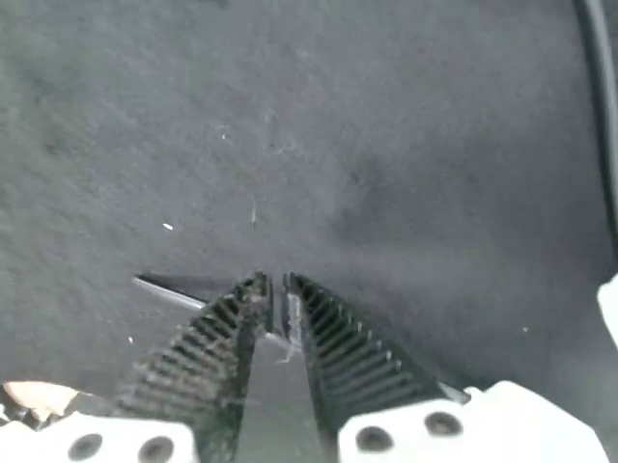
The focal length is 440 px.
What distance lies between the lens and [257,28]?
11.6 centimetres

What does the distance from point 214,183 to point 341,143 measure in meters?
0.04

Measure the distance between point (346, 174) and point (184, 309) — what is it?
0.08 m

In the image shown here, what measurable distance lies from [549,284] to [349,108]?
3.58 inches

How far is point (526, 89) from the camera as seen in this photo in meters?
0.12

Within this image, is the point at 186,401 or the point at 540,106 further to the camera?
the point at 540,106

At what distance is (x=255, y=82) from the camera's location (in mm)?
124

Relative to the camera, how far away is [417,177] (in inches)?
5.26

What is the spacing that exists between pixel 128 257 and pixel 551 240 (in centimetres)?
14.4

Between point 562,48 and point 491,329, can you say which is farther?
point 491,329

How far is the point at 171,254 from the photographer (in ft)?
0.52

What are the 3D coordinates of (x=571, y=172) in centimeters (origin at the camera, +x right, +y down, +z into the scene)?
(7.8, -1.5, 12.9)

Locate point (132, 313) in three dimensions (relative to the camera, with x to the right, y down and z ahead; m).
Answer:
(-0.067, 0.035, 0.173)

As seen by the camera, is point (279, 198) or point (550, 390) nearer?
point (279, 198)

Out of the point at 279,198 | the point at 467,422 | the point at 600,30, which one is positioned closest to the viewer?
the point at 467,422

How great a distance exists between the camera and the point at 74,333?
0.600 feet

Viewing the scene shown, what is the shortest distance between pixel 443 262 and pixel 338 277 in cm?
3.6

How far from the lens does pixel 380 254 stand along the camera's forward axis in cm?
14.9

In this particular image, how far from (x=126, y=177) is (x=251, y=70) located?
0.182 feet

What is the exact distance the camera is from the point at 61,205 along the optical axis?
0.15m

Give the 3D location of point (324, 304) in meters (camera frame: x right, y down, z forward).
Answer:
(0.006, 0.021, 0.115)

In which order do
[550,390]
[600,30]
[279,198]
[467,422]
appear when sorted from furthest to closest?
[550,390] → [279,198] → [600,30] → [467,422]

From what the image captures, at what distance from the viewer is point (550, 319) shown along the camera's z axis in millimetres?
156
